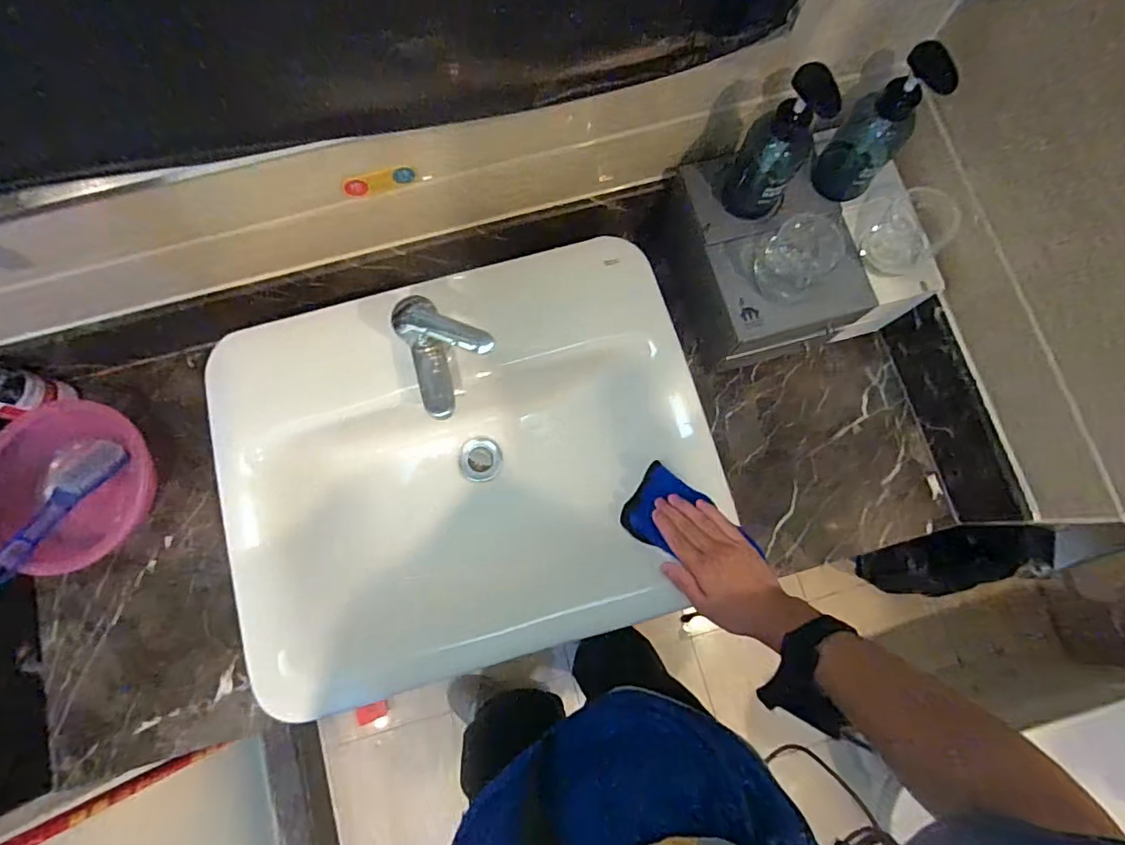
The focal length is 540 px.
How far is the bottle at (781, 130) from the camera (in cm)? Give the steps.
Edge pixels: (827, 67), (734, 215)
Actual size ≈ 18.0 cm
Size in pixels = √((827 − 734)² + (215 − 67)²) = 175 px
Distance from the camera = focal length × actual size ÷ size in pixels = 540 × 18.0 ÷ 175 = 55.5 cm
